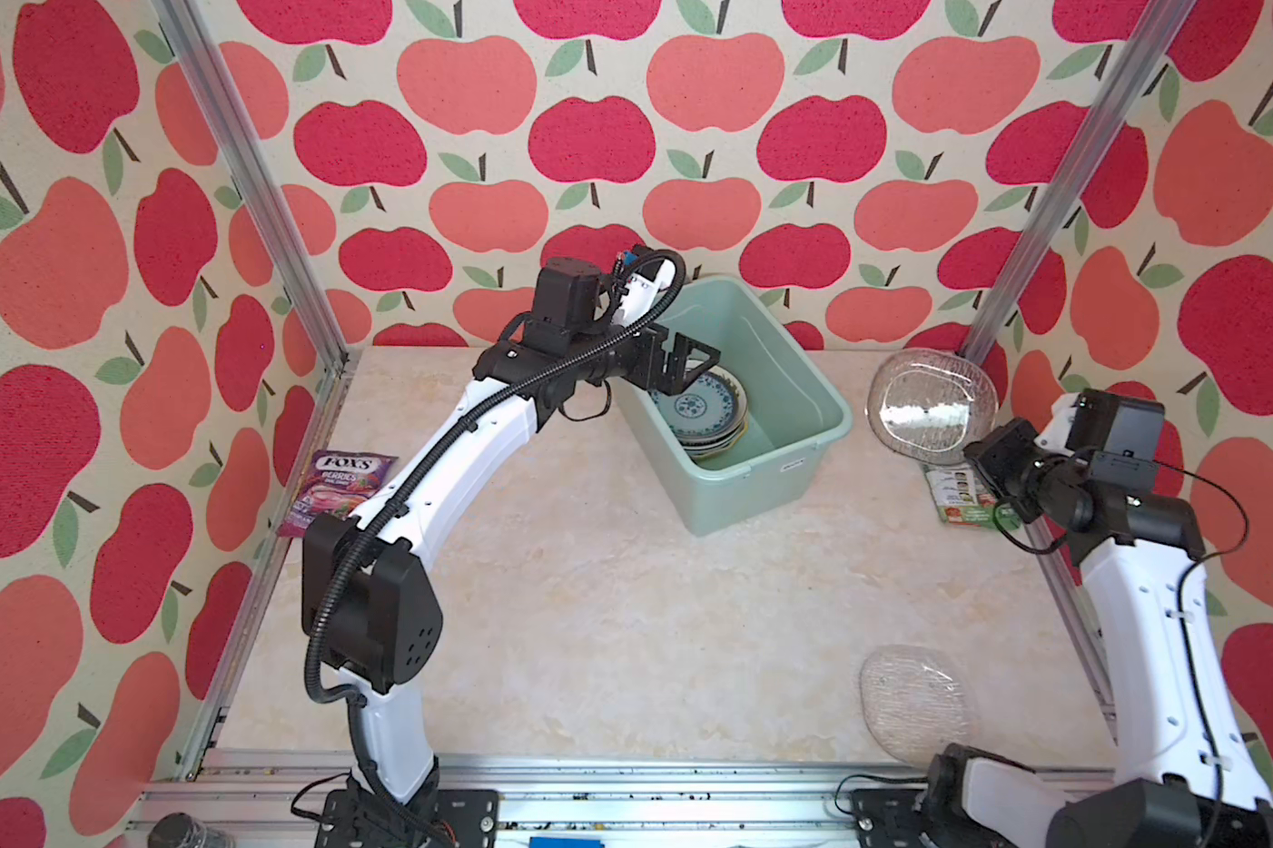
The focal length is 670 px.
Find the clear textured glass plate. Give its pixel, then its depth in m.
(883, 686), 0.854 m
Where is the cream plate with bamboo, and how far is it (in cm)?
(732, 441), 107.3 cm
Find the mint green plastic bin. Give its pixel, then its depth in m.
(796, 409), 0.987 m
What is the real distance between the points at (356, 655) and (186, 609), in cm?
49.5
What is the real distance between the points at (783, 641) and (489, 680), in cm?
39.4
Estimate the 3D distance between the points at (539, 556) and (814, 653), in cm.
40.2
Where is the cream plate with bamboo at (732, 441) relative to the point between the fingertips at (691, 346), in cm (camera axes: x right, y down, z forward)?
9.6, 12.5, 27.3
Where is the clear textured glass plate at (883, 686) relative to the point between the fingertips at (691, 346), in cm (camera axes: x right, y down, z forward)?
25.2, 43.1, 5.4
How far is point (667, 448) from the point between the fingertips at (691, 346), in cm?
14.5
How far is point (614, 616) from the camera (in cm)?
92.0
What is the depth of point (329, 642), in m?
0.514
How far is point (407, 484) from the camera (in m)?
0.520
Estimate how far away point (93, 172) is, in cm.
69.8
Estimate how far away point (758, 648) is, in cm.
88.8
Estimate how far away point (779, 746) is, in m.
0.811
